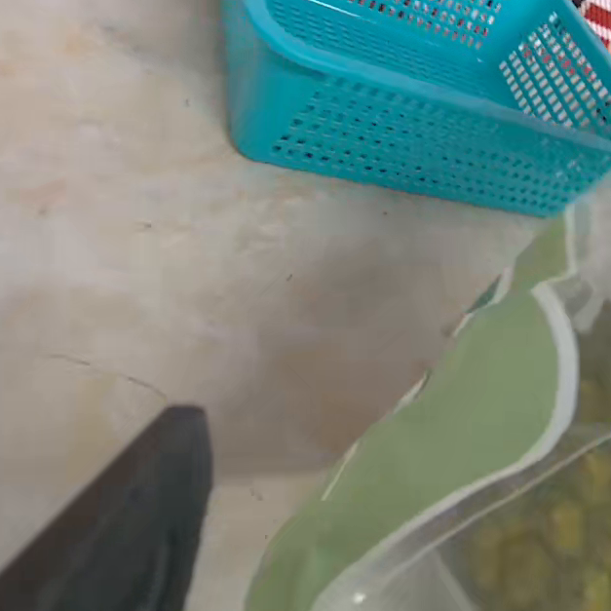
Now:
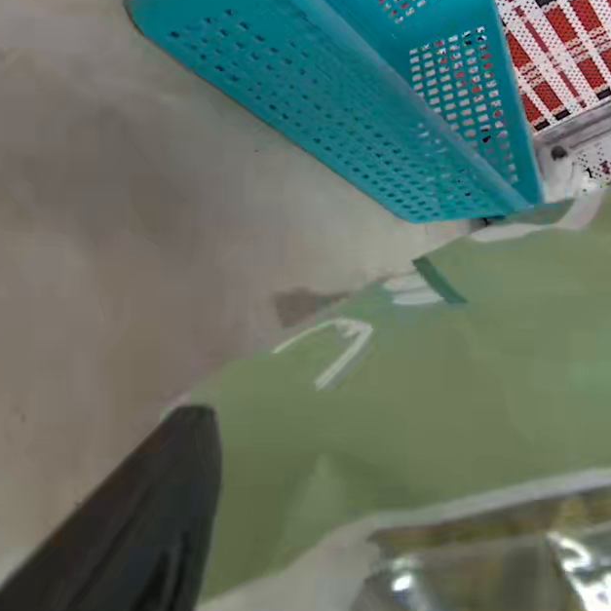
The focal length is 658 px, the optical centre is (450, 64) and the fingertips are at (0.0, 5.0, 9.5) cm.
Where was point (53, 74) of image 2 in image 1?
[195, 222]
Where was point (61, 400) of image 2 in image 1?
[284, 475]
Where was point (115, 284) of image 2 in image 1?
[296, 369]
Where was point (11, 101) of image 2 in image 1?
[168, 256]
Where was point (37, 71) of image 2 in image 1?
[182, 224]
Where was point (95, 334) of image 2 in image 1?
[293, 414]
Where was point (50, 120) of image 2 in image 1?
[203, 259]
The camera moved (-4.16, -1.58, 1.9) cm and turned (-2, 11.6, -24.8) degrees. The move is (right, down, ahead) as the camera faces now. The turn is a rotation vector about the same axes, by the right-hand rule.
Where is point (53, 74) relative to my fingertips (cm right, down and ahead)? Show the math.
In image 1: (195, 222)
Lens distortion: small
Without the rotation = (195, 222) rotated by (2, -11.6, 24.8) degrees = (-13, 50)
Shift in x = -13 - 53 = -66 px
Pixels from centre = -13 - 450 = -463 px
Depth = (focal length * move right - pixels from centre * move ahead) / shift = (658 * (-4.16) - (-463) * 1.9) / (-66) = (-2737.28 - (-879.7)) / (-66) = -1857.58 / (-66) = 28.1 cm
Right of the camera = (x - centre x) * depth / focal length = (53 - 450) * 28.1 / 658 = -17.0 cm
Down from the camera = (y - centre y) * depth / focal length = (74 - 64) * 28.1 / 658 = 0.4 cm
From the fingertips = (right, down, depth) - fingertips = (-17.0, 0.4, 28.1) - (0.0, 5.0, 9.5) = (-17.0, -4.6, 18.6) cm
Between the fingers? no
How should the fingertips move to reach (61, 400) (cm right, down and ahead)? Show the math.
In image 1: (284, 475)
Lens distortion: small, but non-square pixels can throw off triangulation
Depth by eye: about 23.8 cm
Right of the camera: about -14.1 cm
Down from the camera: about 11.4 cm
From the fingertips = (right, down, depth) - fingertips = (-14.1, 11.4, 23.8) - (0.0, 5.0, 9.5) = (-14.1, 6.4, 14.3) cm
Between the fingers? no
